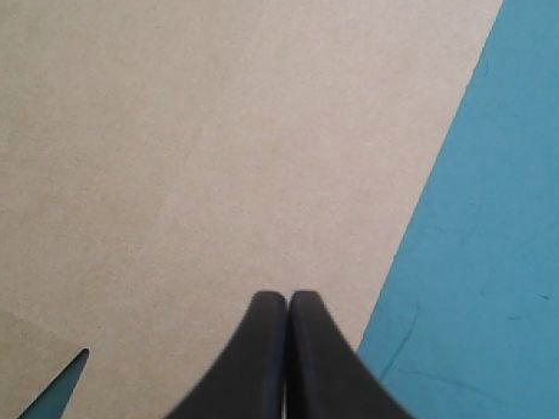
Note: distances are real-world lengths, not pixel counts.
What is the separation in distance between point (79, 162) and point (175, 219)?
4.8cm

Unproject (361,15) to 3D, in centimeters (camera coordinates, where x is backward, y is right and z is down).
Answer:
(-27.7, 3.8, -9.1)

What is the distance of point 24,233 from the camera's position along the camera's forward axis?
25.2cm

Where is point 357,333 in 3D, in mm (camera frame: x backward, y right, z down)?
(-255, 33, 51)

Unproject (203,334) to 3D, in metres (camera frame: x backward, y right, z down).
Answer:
(-0.250, -0.031, 0.051)

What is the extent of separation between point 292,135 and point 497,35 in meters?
0.11

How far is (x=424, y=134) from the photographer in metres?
0.27

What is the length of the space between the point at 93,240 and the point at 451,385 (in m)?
0.16

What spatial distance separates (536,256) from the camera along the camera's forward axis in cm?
26.6

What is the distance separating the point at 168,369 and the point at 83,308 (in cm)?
4.3

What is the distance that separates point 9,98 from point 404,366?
8.01 inches

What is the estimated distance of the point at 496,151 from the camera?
10.70 inches

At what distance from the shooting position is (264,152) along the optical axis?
0.26 m

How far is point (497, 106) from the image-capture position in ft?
0.90

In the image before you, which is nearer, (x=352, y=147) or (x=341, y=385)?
(x=341, y=385)

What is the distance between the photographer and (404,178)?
0.27 metres

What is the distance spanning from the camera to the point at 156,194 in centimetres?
25.8

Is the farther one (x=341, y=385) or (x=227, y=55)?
(x=227, y=55)

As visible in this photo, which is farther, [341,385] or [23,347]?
[23,347]

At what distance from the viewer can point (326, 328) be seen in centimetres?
10.2
